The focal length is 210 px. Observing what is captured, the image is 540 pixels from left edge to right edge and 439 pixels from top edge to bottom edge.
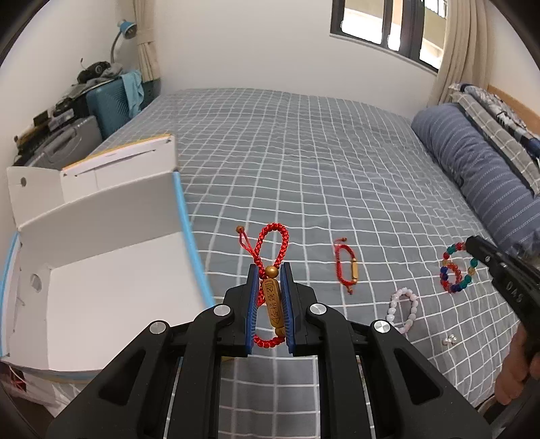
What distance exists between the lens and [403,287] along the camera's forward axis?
278mm

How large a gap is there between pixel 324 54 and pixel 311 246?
3.413ft

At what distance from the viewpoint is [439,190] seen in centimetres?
52.6

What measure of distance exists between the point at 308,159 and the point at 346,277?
378 millimetres

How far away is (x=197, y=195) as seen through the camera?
41.2 cm

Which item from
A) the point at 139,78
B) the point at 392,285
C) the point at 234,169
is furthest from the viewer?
the point at 139,78

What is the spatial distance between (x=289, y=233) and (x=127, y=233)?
0.275 meters

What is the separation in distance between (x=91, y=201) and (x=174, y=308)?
19.6 centimetres

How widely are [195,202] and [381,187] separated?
46.6cm

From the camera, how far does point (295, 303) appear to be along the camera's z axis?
0.261ft

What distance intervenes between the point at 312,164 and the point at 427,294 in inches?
16.71

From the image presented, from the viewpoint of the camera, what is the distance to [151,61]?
0.736 metres

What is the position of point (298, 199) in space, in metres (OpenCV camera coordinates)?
(0.062, -0.047, 0.424)

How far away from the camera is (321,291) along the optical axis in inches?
10.84

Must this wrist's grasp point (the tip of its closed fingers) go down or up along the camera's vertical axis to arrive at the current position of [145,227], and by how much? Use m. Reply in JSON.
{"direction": "up", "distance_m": 0.026}

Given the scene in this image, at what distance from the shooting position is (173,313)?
0.236m

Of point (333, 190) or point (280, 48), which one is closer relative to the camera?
point (333, 190)

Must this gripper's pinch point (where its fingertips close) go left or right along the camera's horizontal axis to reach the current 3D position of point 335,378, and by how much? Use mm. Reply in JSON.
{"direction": "right", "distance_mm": 18}

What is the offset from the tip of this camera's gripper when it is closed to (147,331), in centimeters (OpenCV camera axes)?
(-4.3, 0.4, -7.3)

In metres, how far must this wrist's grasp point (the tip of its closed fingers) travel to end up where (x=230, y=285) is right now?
0.160

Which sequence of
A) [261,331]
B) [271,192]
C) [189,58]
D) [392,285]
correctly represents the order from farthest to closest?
[189,58], [271,192], [392,285], [261,331]

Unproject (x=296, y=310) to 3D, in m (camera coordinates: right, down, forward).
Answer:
(0.011, 0.035, 0.076)

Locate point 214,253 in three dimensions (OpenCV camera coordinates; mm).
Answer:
(-83, 48, 309)

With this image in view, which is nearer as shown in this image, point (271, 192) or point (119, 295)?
point (119, 295)

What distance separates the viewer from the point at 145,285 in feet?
0.843

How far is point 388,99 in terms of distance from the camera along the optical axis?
0.887 metres

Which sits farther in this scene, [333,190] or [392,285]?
[333,190]
